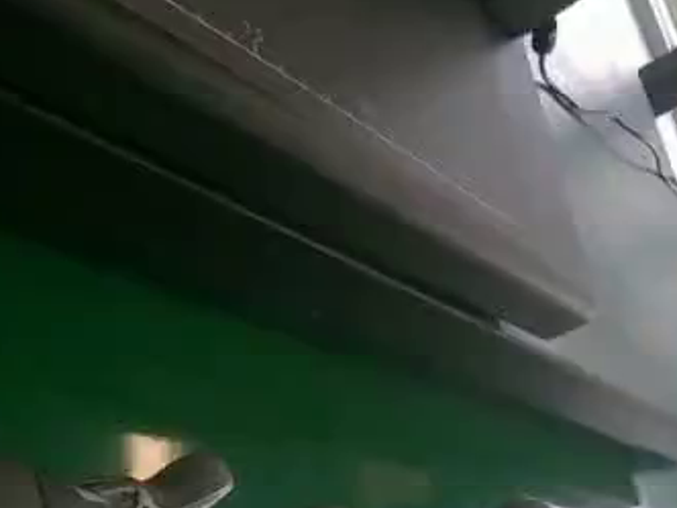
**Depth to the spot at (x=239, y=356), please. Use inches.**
13

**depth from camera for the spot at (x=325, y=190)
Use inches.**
10

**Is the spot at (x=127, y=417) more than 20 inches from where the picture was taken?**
No.

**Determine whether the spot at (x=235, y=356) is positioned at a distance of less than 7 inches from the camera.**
No.

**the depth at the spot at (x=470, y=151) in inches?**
13

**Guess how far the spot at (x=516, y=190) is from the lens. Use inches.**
14

